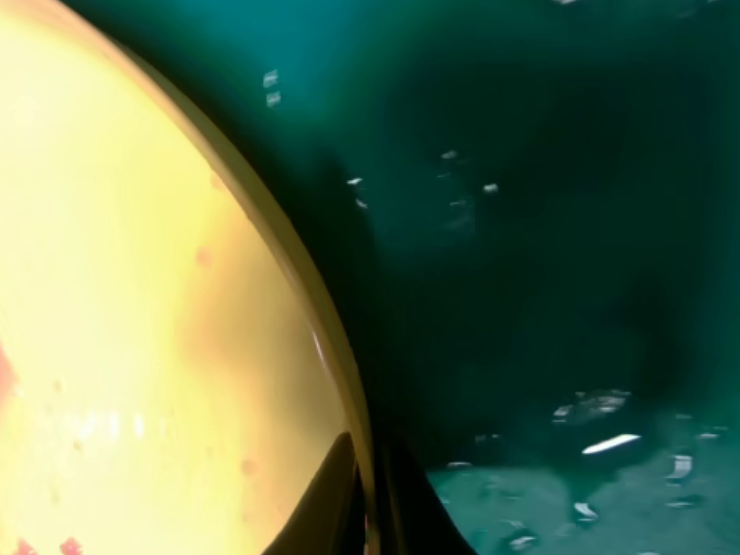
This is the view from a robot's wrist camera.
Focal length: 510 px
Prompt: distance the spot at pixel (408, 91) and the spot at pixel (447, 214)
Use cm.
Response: Roughly 2.0 centimeters in a straight line.

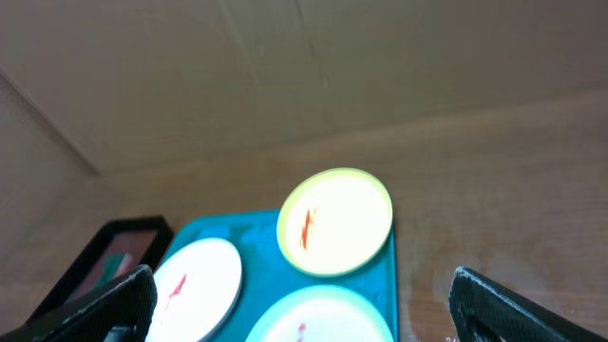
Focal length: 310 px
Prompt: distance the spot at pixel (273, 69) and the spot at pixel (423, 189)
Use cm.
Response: Roughly 37.8 centimeters in a straight line.

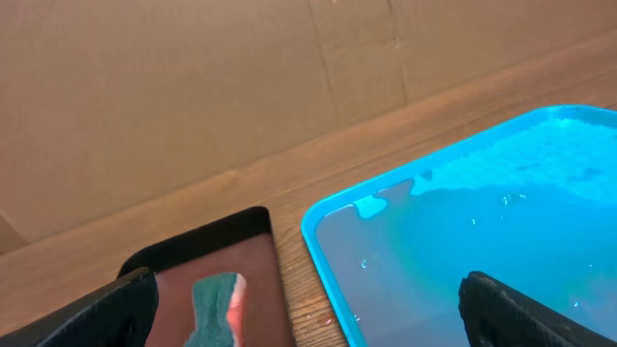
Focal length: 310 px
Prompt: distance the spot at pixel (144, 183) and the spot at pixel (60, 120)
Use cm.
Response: Roughly 17.2 centimeters in a straight line.

